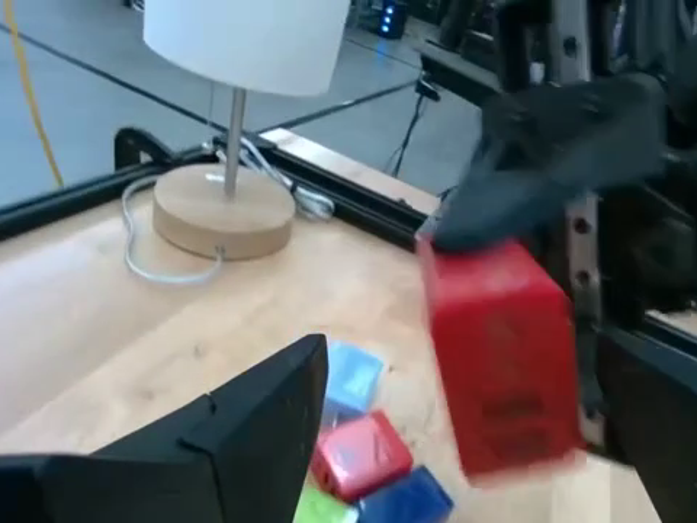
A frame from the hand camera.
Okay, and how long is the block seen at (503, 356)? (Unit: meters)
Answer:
Approximately 0.050 m.
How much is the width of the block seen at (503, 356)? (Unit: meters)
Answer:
Approximately 0.028 m.
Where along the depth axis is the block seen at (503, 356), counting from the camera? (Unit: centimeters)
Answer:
Approximately 9.6 cm.
